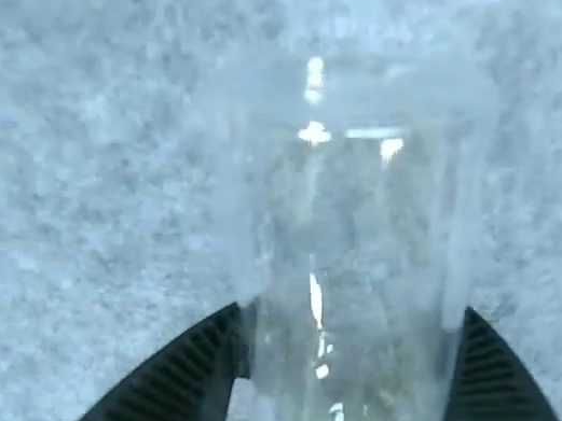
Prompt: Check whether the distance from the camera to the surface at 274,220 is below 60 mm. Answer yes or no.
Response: No

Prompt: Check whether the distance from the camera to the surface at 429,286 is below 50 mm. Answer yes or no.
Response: No

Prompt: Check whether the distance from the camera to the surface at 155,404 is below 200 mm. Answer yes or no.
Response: Yes

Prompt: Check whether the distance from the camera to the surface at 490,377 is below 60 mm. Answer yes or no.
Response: No

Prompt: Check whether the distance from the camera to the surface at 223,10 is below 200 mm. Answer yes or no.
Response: Yes

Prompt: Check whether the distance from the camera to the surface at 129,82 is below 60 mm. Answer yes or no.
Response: No

